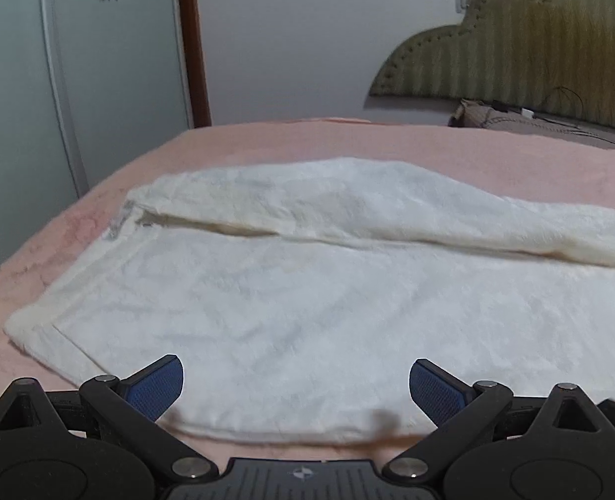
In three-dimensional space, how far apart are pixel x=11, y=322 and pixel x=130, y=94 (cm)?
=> approx. 112.3 centimetres
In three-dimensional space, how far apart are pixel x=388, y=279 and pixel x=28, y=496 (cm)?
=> approx. 25.4 centimetres
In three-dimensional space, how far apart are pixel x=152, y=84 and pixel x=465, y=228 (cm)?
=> approx. 131.6 centimetres
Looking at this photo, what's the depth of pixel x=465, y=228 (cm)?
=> approx. 31.1 centimetres
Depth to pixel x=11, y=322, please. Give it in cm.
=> approx. 22.7 centimetres
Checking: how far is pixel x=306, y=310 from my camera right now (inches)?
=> approx. 9.8 inches
